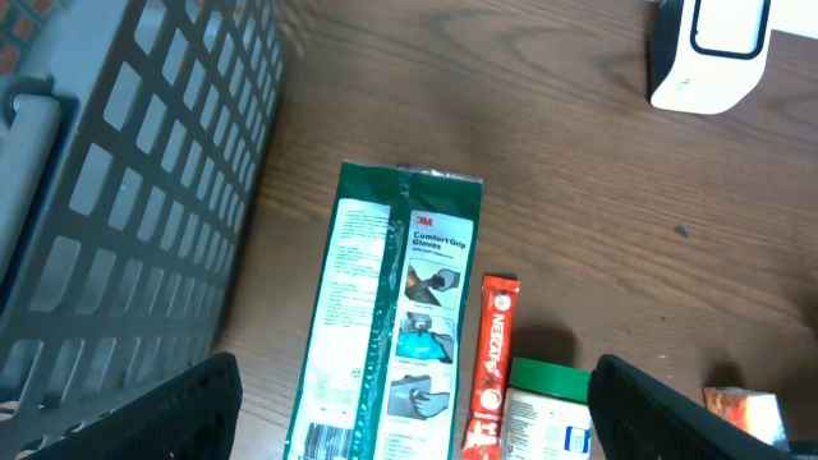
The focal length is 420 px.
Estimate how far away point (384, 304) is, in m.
0.36
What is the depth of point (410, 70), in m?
0.44
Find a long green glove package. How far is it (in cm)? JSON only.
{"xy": [373, 410], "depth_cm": 34.0}
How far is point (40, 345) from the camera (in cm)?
14.3
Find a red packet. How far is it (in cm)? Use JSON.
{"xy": [501, 288], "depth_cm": 38.2}
